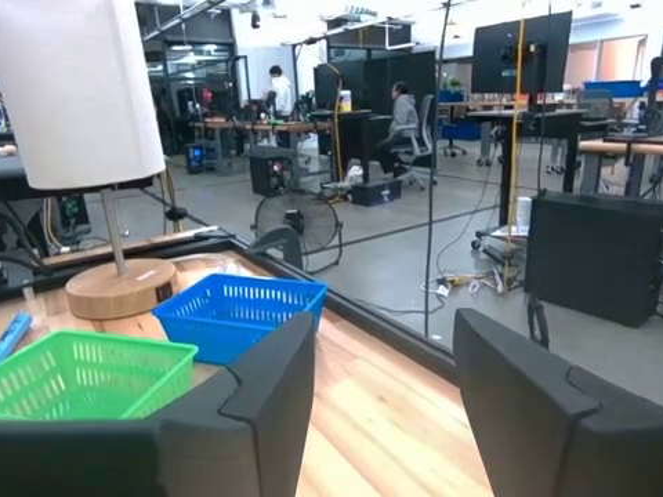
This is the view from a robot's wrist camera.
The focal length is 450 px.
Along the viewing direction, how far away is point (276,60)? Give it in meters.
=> 4.935m
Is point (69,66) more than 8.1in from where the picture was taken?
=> yes
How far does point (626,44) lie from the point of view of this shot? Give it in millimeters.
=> 4129mm
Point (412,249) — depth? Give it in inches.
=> 132.6in
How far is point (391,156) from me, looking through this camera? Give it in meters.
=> 5.150m
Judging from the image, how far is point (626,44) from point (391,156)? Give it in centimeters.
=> 250.5cm
